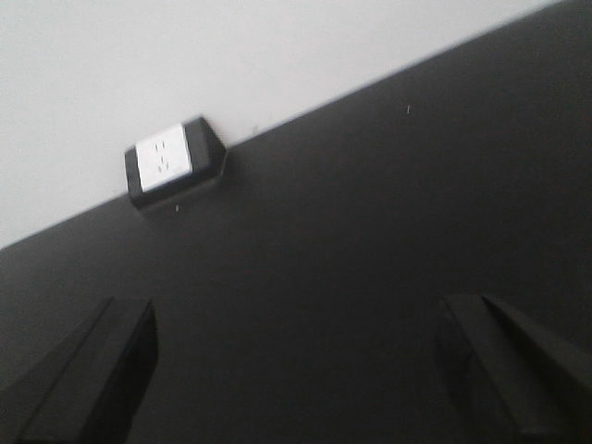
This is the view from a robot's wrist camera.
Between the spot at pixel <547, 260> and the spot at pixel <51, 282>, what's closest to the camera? the spot at pixel <547, 260>
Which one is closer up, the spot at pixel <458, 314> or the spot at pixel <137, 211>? the spot at pixel <458, 314>
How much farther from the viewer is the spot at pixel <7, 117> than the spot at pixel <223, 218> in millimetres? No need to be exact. 131mm
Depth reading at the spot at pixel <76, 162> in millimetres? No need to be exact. 746mm
